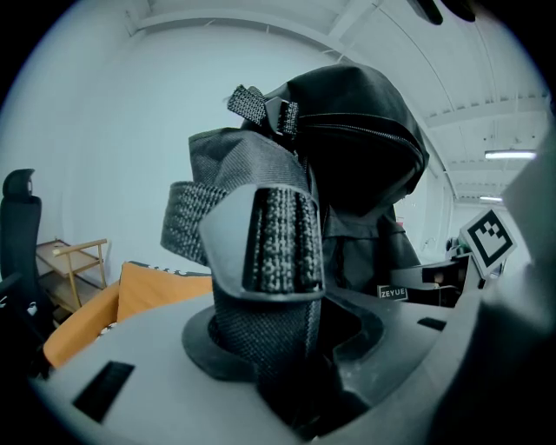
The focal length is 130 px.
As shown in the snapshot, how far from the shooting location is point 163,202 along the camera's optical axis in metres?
0.523

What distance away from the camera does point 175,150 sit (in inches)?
19.97

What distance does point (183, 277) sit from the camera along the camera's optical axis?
510 millimetres

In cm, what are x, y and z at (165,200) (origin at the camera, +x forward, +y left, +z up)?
(52.5, 56.5, 10.6)

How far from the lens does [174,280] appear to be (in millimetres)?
459

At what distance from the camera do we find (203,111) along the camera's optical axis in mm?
515

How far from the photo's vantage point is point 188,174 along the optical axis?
54.7 centimetres

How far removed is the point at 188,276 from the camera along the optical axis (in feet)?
1.798

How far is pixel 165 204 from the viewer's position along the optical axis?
1.733ft

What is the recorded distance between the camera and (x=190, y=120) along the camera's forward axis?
0.503 meters
